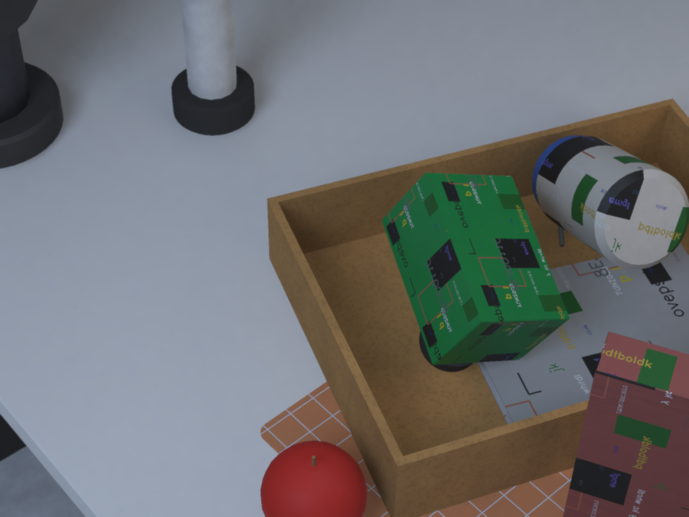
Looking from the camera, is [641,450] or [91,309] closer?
[641,450]

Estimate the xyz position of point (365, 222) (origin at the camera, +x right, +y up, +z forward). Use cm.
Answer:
(1.9, 3.2, 126.3)

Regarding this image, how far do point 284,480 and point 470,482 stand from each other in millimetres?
149

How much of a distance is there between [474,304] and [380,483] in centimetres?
15.7

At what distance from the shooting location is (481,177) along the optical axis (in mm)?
1140

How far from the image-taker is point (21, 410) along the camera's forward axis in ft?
3.740

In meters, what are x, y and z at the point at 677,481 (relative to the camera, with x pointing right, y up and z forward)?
(0.237, -0.158, 0.991)

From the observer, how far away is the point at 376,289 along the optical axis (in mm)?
1232

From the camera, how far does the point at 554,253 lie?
1.265 metres

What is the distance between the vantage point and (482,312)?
105.7cm

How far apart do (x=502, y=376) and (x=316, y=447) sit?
0.642ft

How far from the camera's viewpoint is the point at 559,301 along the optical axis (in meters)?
1.106

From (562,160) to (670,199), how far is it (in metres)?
0.114

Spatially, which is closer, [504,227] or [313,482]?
[313,482]

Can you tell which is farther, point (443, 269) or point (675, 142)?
point (675, 142)

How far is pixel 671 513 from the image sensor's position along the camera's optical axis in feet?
3.342

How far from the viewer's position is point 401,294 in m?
1.228
